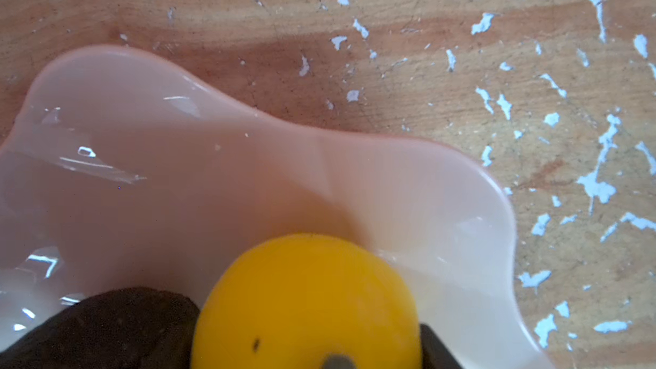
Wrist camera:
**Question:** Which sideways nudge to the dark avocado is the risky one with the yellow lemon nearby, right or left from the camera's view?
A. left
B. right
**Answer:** B.

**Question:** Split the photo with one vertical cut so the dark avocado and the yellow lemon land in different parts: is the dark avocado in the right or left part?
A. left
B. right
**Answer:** A.

